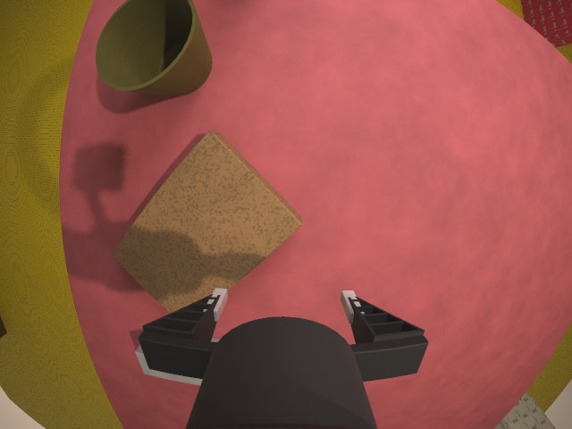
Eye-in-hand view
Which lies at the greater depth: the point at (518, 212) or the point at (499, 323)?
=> the point at (499, 323)
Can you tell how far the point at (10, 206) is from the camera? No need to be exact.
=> roughly 885 mm
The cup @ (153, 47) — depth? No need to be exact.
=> roughly 194 mm
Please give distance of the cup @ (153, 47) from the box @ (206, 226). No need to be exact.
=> roughly 190 mm
